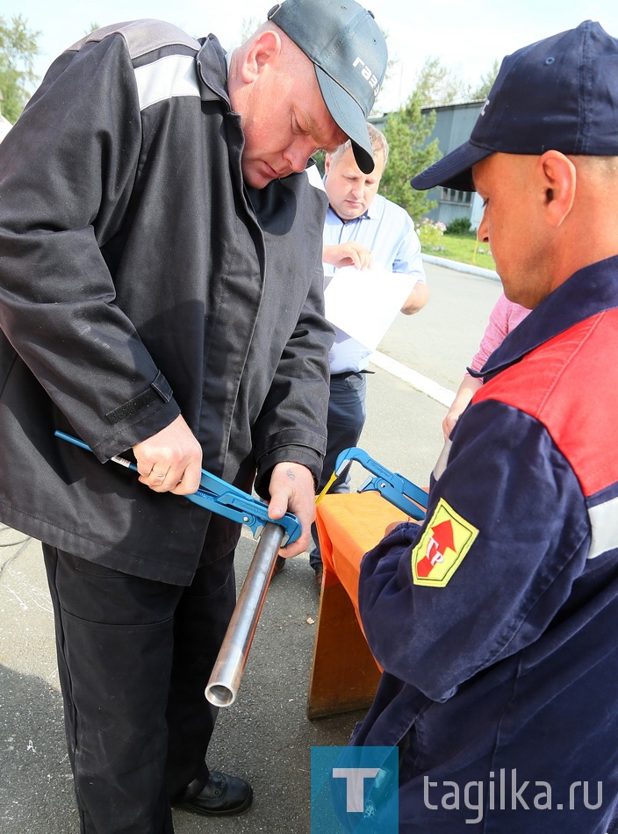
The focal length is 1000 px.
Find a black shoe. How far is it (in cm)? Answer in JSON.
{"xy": [220, 797], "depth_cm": 258.0}
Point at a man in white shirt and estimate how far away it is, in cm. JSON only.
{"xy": [362, 249], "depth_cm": 345.1}
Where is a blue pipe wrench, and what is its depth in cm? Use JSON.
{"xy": [221, 499], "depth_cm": 206.7}
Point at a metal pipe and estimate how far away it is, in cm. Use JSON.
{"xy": [244, 619], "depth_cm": 176.9}
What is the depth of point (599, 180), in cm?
154.4
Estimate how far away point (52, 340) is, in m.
1.87
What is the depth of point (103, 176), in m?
1.88
